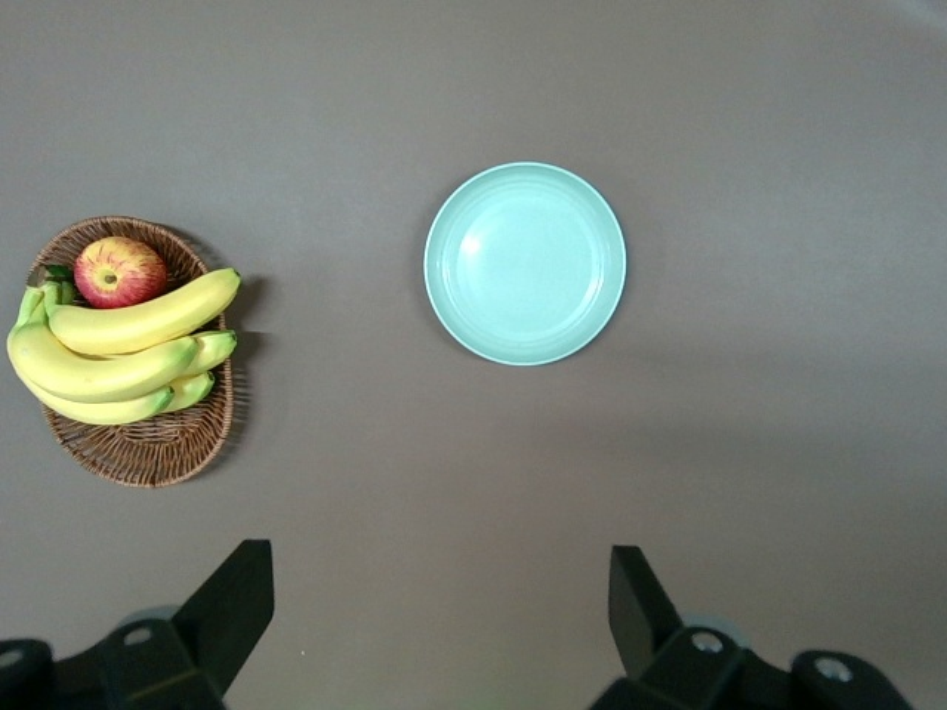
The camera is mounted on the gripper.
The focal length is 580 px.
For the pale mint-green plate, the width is 19.7 cm.
